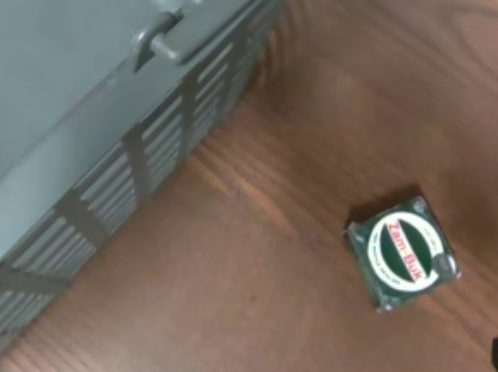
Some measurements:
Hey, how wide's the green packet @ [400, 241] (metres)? Roughly 0.066 m.
